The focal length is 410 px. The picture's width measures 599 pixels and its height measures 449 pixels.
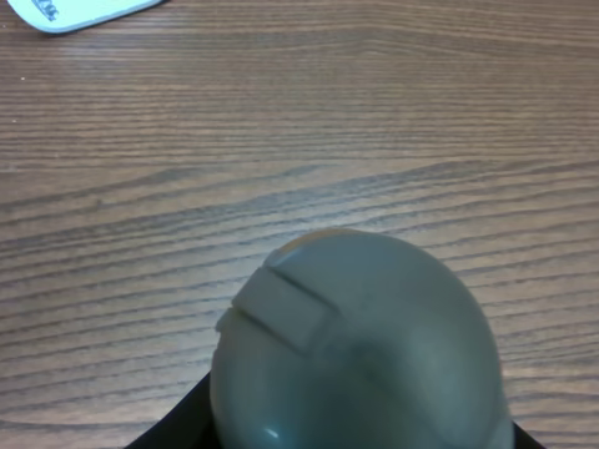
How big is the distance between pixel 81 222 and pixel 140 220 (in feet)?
0.097

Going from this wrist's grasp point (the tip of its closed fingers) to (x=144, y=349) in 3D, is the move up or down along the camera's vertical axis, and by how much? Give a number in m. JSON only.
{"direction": "down", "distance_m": 0.026}

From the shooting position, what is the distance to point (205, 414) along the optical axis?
64 millimetres

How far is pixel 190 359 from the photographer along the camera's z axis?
20.1cm

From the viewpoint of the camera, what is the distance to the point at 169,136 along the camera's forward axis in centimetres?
23.9

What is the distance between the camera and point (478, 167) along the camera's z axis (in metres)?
0.237

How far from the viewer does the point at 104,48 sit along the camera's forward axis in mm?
258

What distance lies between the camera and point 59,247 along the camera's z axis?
21.7 centimetres

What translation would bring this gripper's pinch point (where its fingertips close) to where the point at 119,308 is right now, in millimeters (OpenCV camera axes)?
(-97, 8, 113)

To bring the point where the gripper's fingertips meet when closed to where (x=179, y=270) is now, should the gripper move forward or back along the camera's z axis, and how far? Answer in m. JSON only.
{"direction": "forward", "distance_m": 0.120}

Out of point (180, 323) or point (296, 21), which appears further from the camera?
point (296, 21)

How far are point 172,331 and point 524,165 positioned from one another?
22.2 centimetres

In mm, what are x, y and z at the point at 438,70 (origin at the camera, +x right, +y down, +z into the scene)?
(92, -102, 259)

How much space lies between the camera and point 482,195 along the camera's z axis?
9.11 inches

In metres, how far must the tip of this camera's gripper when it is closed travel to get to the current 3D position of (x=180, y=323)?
0.130

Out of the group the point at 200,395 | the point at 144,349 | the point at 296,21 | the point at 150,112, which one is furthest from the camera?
the point at 296,21

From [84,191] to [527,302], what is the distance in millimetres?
248

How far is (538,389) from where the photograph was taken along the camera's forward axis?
0.647 feet

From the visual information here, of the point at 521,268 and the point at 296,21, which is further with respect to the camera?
the point at 296,21

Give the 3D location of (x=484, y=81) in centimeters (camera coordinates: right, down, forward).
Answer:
(12.3, -9.5, 25.8)

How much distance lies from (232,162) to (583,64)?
0.251 meters

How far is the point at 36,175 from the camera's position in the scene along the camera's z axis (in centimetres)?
23.0

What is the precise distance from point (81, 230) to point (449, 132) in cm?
21.6

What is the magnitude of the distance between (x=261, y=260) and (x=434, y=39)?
190 mm

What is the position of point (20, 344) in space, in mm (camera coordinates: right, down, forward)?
(-130, 57, 202)

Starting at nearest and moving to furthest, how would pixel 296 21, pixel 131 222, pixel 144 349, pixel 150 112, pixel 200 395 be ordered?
1. pixel 200 395
2. pixel 144 349
3. pixel 131 222
4. pixel 150 112
5. pixel 296 21

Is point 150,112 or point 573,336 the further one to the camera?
point 150,112
